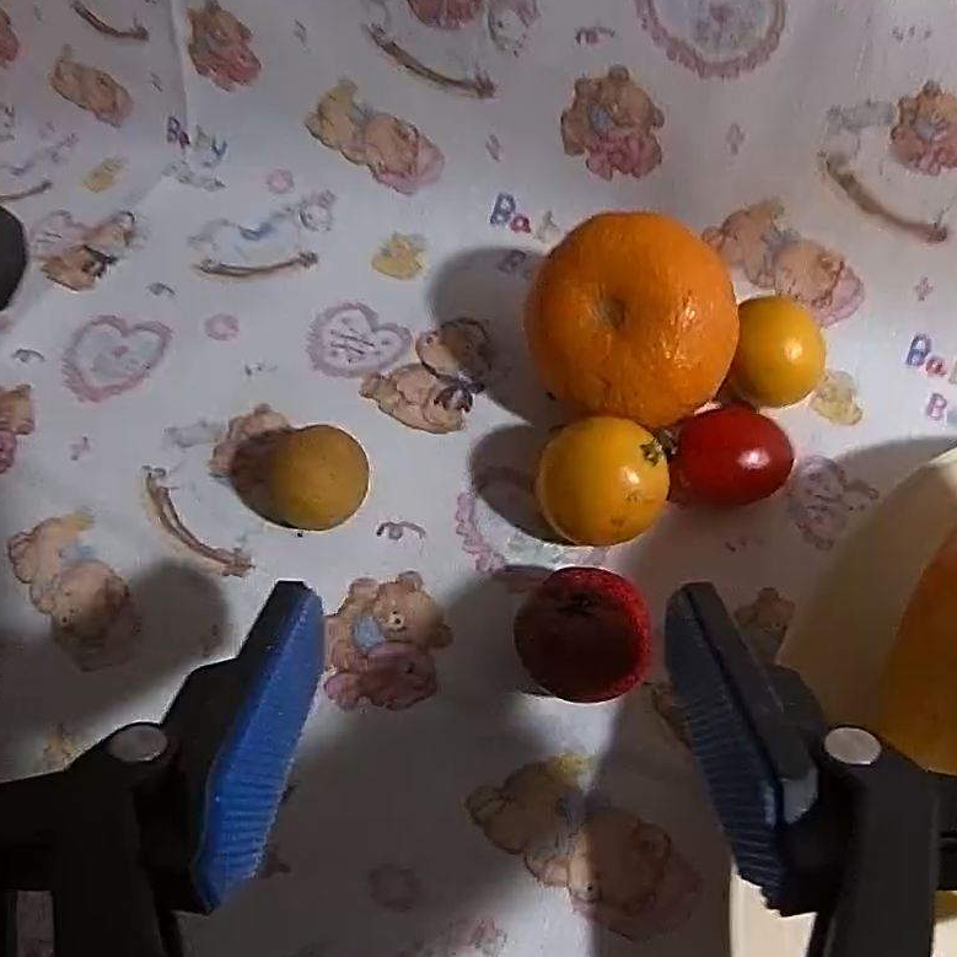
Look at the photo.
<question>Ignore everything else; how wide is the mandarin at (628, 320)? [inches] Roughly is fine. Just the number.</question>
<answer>2</answer>
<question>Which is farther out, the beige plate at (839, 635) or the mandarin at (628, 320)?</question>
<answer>mandarin</answer>
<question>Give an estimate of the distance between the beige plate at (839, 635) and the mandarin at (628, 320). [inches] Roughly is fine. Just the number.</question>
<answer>3</answer>
